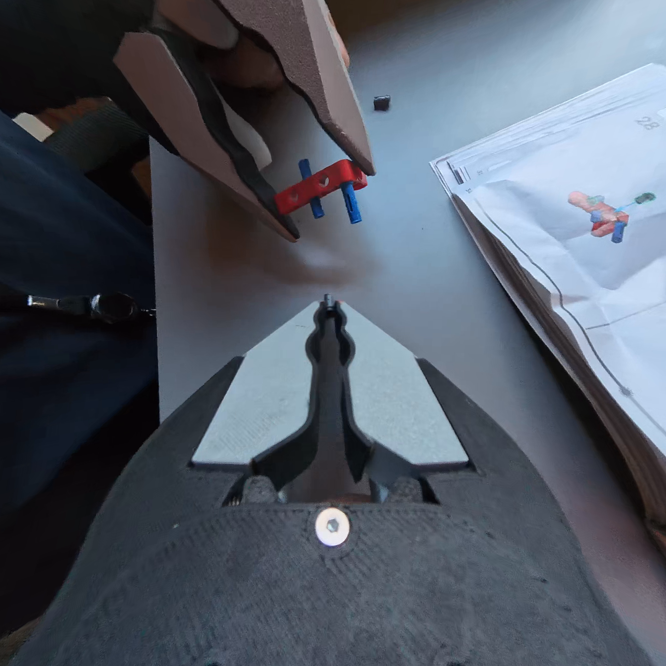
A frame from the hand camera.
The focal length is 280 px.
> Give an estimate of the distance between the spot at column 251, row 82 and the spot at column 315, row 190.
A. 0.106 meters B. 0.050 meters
A
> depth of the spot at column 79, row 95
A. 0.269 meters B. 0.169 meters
A
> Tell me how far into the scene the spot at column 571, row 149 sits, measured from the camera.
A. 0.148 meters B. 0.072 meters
A
